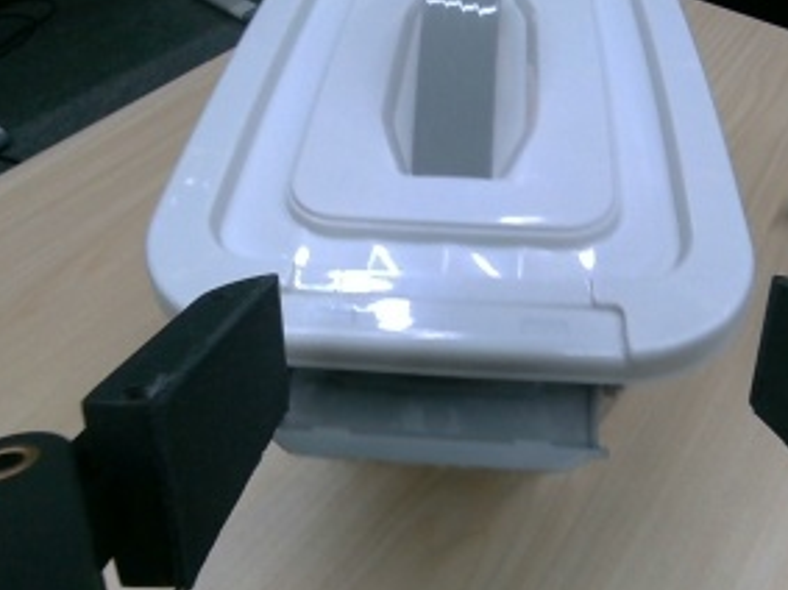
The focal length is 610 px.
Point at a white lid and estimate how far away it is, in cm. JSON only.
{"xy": [561, 271], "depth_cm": 16.5}
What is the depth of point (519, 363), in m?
0.14
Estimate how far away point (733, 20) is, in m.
0.49
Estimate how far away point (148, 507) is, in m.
0.07
